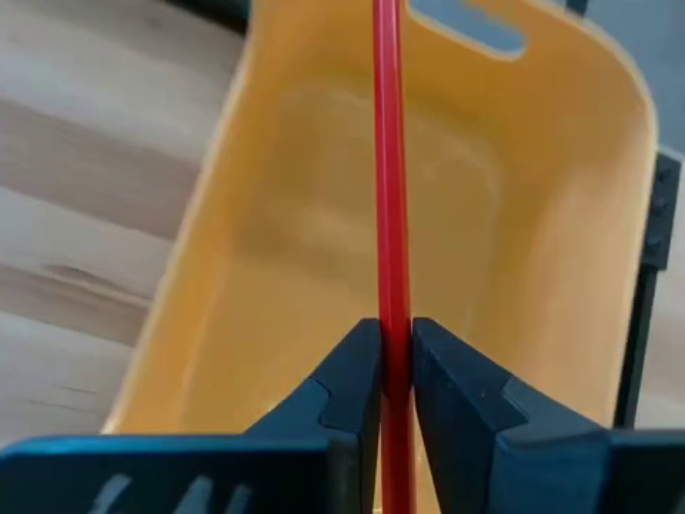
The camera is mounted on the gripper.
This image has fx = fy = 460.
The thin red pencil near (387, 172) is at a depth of 10 cm.
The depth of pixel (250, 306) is 20 cm.
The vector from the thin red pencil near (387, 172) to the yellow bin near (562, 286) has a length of 12 cm.
